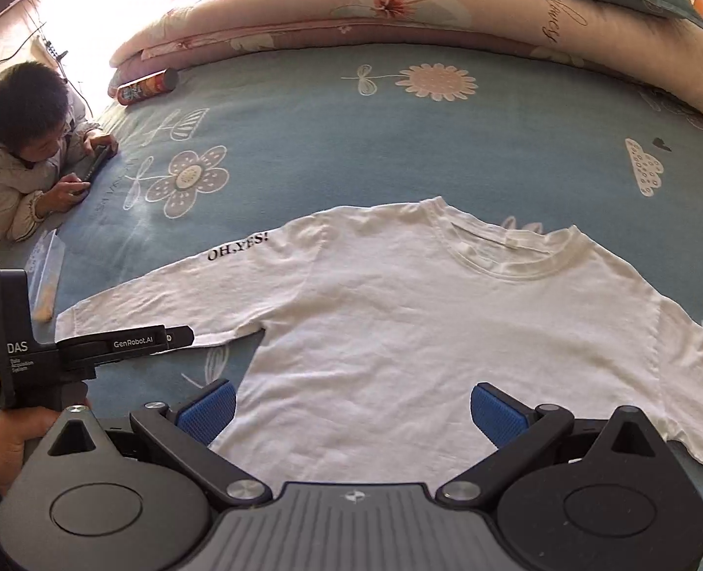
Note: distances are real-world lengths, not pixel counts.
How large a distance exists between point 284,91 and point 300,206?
34.4 cm

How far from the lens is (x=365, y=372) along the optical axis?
357 millimetres

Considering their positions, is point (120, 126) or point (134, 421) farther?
point (120, 126)

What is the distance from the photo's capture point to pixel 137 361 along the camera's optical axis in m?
0.41

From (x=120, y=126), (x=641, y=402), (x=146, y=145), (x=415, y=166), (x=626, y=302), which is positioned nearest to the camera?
(x=641, y=402)

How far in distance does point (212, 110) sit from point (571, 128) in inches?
27.11

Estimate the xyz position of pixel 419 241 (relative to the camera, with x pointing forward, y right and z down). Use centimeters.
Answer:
(42.2, 7.9, -5.2)

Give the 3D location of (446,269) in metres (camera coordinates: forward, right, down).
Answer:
(0.397, 0.105, -0.018)

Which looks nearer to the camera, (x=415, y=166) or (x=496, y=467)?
(x=496, y=467)

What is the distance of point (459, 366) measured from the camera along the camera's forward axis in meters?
0.34

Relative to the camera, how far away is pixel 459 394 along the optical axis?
1.076 ft

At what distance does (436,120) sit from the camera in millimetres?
528

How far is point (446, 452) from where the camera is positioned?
30.3 centimetres

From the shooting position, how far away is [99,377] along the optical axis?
1.352ft

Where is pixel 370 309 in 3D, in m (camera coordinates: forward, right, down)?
(0.391, 0.021, 0.025)

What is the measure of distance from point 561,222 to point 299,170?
0.37m

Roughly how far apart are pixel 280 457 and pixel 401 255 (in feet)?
0.84

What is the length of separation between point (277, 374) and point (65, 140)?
92.4cm

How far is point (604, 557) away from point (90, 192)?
908 millimetres

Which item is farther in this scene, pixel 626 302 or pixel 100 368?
pixel 100 368

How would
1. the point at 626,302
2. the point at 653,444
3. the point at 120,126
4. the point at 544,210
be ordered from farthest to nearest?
the point at 120,126
the point at 544,210
the point at 626,302
the point at 653,444

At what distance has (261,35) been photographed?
0.76 m

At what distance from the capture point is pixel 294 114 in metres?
0.60
